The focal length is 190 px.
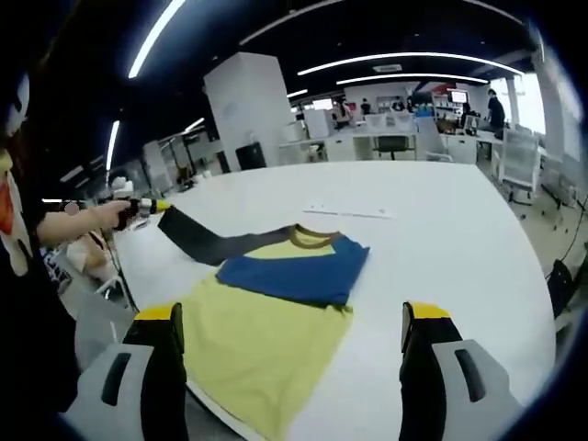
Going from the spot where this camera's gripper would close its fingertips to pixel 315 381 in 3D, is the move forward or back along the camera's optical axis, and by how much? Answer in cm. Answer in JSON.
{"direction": "forward", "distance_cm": 6.4}

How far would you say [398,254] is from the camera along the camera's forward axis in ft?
1.194

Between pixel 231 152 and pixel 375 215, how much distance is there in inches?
131.27

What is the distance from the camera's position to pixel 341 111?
4.260 meters

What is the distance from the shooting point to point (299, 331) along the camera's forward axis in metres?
0.274

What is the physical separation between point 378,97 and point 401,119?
176.61 inches

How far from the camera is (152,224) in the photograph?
39.55 inches

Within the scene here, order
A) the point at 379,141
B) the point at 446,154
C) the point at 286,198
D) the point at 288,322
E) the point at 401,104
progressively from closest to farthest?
the point at 288,322 < the point at 286,198 < the point at 446,154 < the point at 379,141 < the point at 401,104

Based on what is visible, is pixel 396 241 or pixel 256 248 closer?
pixel 396 241

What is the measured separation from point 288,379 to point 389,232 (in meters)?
0.387

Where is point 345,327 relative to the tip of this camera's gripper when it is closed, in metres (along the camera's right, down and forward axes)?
(0.073, 0.110, 0.131)

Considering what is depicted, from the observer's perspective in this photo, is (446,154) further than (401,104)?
No

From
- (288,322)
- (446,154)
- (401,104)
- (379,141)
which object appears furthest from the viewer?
(401,104)

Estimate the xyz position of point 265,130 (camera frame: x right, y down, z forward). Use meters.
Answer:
(-0.417, -1.473, 2.959)

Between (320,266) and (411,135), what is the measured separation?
2.159 metres

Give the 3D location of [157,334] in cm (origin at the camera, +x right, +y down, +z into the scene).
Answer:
(-6.3, 5.4, 6.4)

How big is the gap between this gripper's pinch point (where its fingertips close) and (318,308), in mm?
204

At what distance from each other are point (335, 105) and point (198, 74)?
343.5 cm

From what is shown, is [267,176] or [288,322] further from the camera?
[267,176]

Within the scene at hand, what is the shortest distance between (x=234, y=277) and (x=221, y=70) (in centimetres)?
363.4

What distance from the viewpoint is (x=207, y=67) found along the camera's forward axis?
8.864 ft

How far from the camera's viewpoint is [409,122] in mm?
1784

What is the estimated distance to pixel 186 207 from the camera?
1100 millimetres

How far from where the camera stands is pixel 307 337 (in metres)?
0.259

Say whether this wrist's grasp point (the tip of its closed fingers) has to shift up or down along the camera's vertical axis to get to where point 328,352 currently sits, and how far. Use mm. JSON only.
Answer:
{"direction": "down", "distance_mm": 133}

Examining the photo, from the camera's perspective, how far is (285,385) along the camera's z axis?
0.633ft

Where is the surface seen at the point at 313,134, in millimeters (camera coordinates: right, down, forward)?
(307, -1169, 2468)
